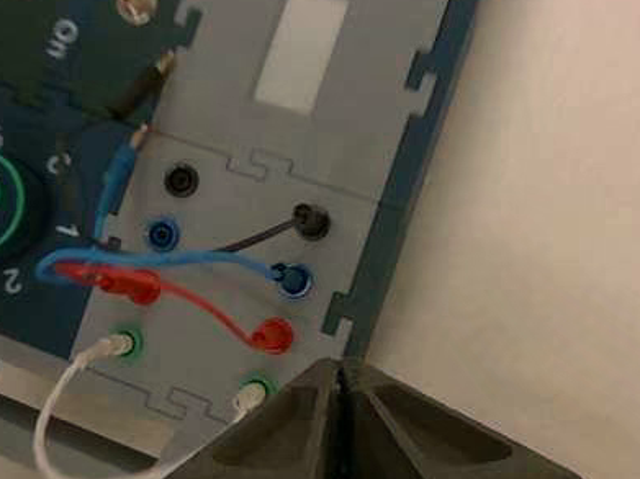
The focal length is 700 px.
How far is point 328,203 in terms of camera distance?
270mm

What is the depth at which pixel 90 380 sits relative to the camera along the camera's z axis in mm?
275

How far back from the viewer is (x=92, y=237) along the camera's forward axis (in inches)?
10.99

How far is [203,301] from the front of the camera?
271 millimetres

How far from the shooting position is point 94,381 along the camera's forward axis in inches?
10.83

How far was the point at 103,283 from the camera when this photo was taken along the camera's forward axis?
272 mm

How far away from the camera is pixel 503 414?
324 mm

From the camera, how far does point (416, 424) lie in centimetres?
10.3

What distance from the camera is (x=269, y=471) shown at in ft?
0.28
